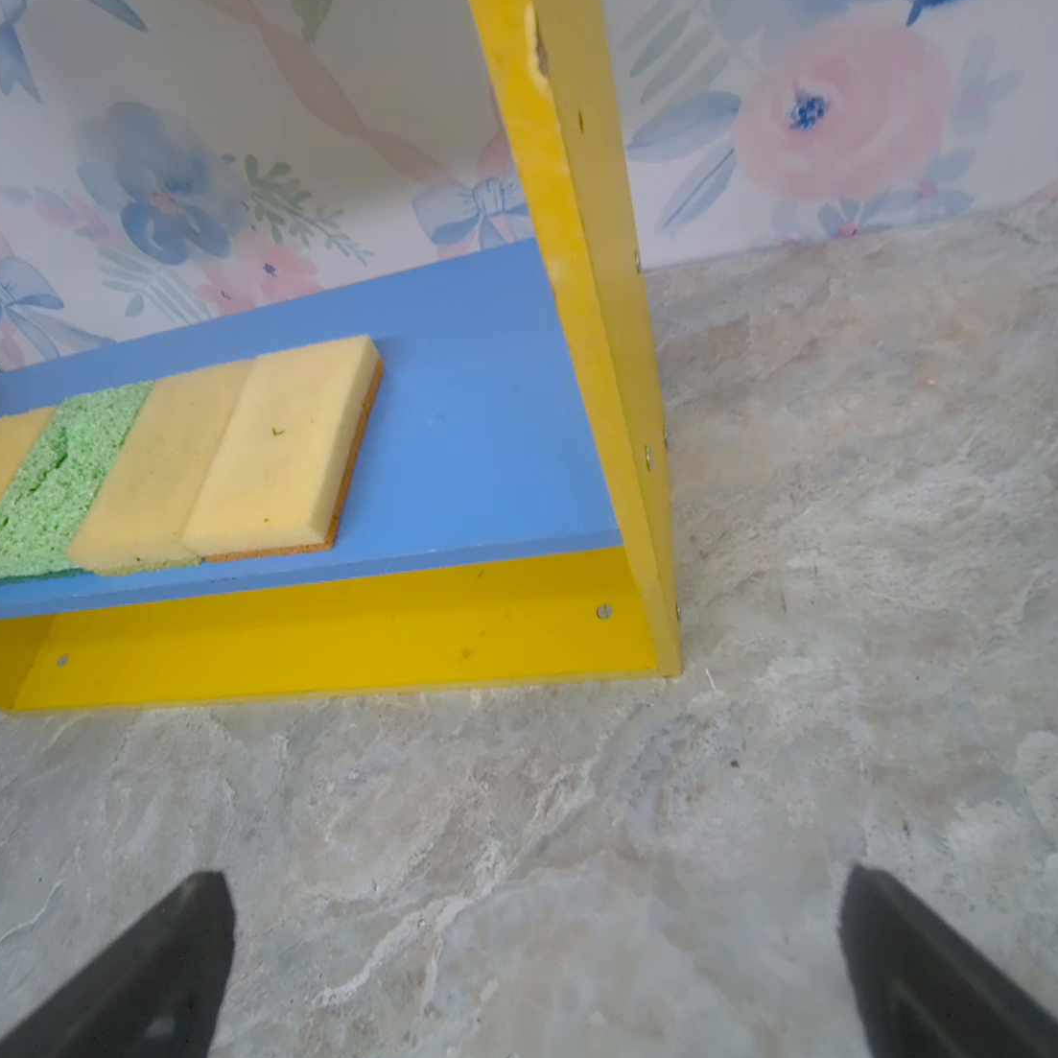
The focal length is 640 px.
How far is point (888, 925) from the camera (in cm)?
8.2
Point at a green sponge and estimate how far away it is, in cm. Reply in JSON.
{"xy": [38, 516], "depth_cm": 34.0}
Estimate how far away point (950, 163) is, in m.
0.49
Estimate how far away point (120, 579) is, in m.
0.32
